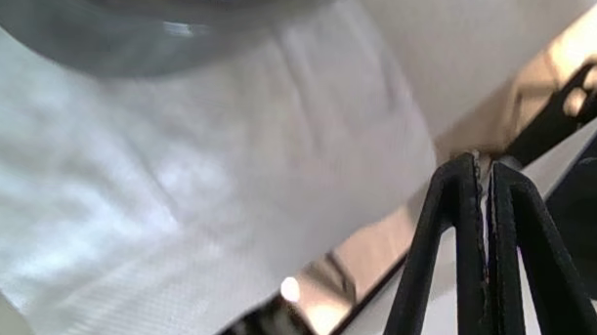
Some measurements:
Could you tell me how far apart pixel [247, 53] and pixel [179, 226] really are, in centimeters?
roughly 14 cm
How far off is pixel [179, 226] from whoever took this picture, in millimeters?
Close to 441 mm.
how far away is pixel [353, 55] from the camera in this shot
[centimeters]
Depth: 55 cm.
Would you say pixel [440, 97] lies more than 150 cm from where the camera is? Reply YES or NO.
NO
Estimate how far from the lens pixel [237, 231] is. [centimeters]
It's 46 cm away.
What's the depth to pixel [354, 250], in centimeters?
It's roughly 51 cm from the lens.
